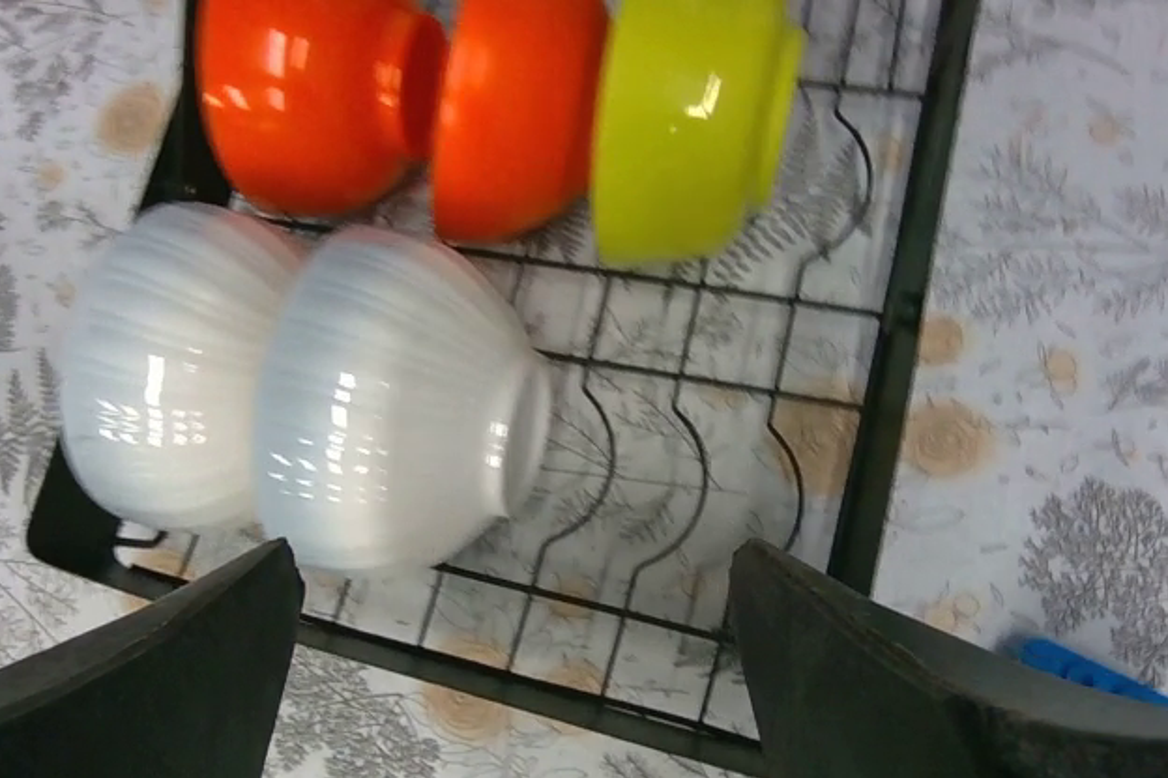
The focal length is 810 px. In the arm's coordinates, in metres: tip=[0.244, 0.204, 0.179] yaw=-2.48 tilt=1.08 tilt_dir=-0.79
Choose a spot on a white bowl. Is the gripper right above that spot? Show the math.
White bowl: pixel (186, 281)
Going straight down, the gripper lands at: (616, 587)
Error right in the image ≈ -0.113 m
Error up in the image ≈ 0.087 m
Image right, in the arm's axes = (cos(yaw), sin(yaw)) = (cos(-2.48), sin(-2.48)) = (-0.789, -0.614)
Image up, in the arm's axes = (-sin(yaw), cos(yaw)) = (0.614, -0.789)
Move = error right · image right + error up · image up = -0.113 · (-0.789, -0.614) + 0.087 · (0.614, -0.789) = (0.143, 0.001) m
New position = tip + move = (0.244, 0.204) + (0.143, 0.001) = (0.387, 0.205) m
Distance to move = √(0.143² + 0.001²) = 0.143 m
Lined up (within 0.02 m)? 0.143 ≥ 0.02, so no
